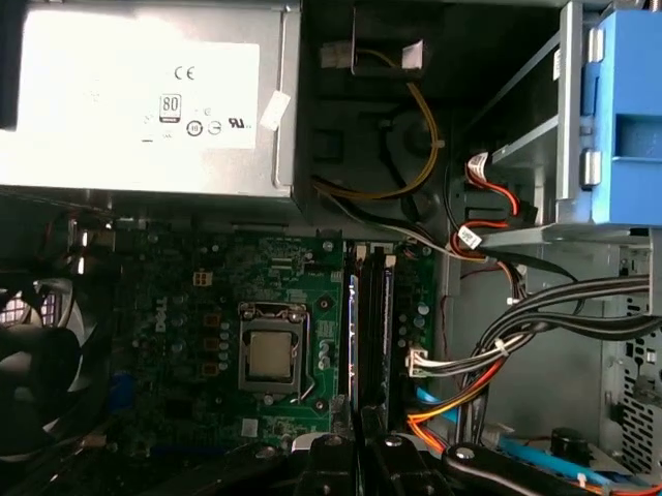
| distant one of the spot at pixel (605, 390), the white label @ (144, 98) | the spot at pixel (605, 390) |
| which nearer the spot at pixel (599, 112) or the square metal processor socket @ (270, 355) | the spot at pixel (599, 112) |
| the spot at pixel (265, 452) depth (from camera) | 0.106 m |
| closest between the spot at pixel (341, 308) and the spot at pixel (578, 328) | the spot at pixel (578, 328) |
